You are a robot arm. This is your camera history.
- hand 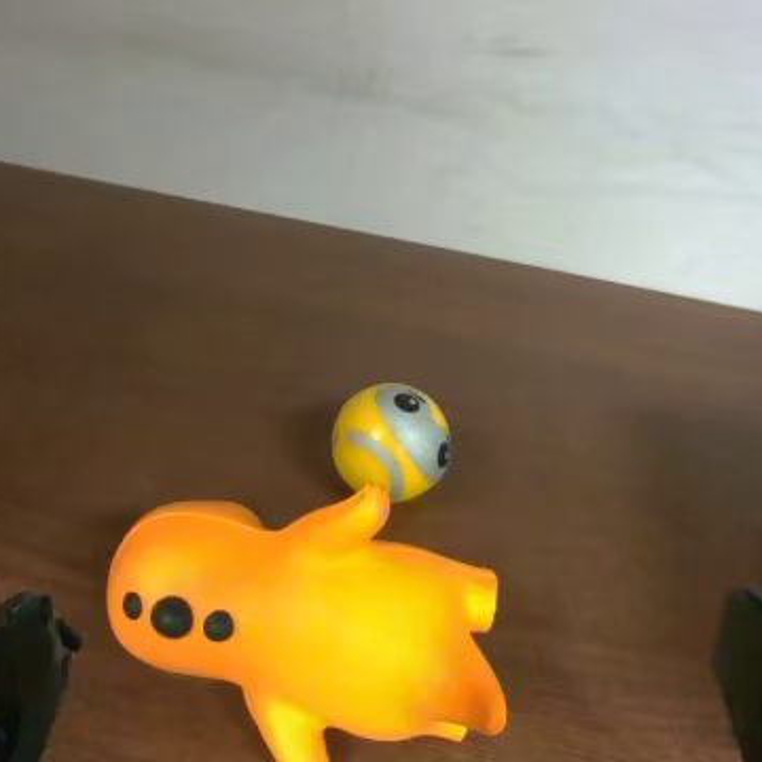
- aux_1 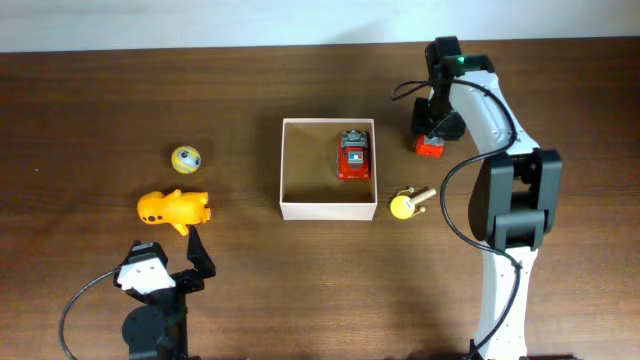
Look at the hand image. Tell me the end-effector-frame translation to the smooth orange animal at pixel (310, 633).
Go 3 centimetres left, 9 centimetres down and 9 centimetres forward.
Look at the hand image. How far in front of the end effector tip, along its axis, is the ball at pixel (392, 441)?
19 centimetres.
